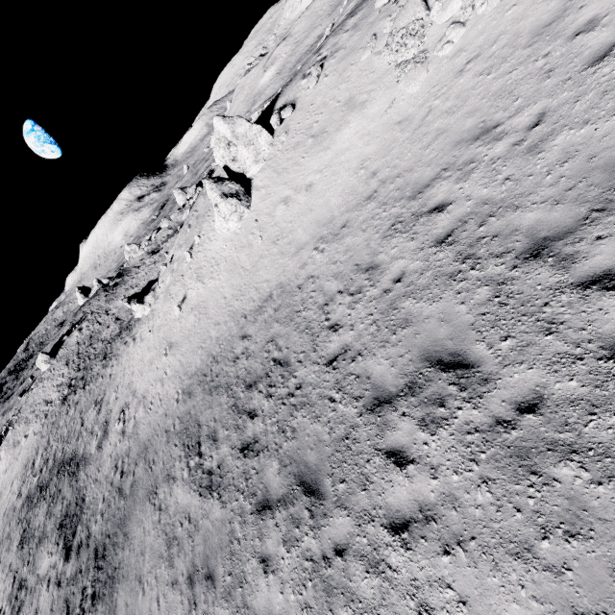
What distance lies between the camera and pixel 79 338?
151 feet

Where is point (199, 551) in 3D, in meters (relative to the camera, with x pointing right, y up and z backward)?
(-3.11, -7.01, -8.84)

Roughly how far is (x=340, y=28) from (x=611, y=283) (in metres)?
19.3

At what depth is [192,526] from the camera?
31.8 feet

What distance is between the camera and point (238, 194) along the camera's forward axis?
17.4 metres

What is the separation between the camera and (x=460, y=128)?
8.22m

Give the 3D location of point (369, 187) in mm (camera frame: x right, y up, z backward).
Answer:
(2178, 4204, -10805)

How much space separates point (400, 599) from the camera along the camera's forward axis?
4.55 metres

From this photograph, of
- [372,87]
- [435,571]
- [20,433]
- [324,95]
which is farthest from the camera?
[20,433]

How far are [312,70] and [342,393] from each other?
18.1 metres

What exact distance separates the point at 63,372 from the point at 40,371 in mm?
9969

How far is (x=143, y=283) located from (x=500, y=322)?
45655mm

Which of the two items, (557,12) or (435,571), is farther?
(557,12)

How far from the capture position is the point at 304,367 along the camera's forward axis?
366 inches

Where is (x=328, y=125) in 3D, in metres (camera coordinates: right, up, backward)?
(0.97, 8.53, -14.41)

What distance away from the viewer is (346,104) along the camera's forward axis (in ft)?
45.3

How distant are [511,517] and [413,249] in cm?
568

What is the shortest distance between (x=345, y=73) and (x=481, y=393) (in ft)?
51.4

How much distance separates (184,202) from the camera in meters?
52.8

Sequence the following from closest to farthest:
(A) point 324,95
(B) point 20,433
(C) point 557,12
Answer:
1. (C) point 557,12
2. (A) point 324,95
3. (B) point 20,433

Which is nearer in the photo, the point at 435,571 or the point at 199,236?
the point at 435,571

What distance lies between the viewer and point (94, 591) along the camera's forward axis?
1215 centimetres

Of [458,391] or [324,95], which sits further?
[324,95]
